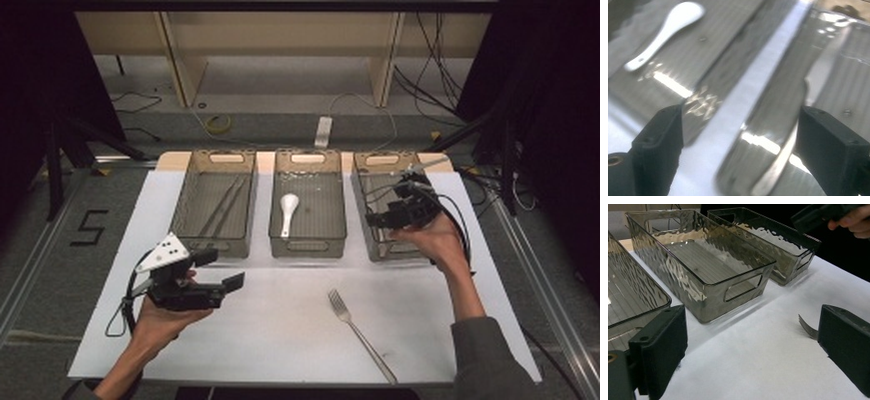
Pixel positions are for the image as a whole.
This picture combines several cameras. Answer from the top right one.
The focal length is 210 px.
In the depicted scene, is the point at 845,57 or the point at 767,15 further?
the point at 767,15

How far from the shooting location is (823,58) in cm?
26.1

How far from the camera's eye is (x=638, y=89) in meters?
0.253

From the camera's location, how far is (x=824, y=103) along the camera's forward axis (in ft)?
0.775

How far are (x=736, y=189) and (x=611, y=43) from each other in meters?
0.260

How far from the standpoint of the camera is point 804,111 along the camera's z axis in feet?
0.314

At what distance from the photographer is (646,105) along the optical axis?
24.4 cm

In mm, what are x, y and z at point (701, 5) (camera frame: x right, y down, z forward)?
(-56, -136, 308)

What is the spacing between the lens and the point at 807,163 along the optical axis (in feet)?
0.304

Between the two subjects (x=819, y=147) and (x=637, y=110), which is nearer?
(x=819, y=147)

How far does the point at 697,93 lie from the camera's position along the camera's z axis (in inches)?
9.74

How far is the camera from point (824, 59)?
0.260m

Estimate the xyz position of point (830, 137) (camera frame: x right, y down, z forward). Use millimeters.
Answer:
(33, 14, 78)

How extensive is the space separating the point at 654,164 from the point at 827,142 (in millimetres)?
61

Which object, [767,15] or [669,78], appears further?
[767,15]

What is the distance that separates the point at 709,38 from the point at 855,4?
188 millimetres

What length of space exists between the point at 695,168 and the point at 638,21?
229 millimetres

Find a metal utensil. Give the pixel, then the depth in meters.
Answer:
(779, 165), 0.210 meters
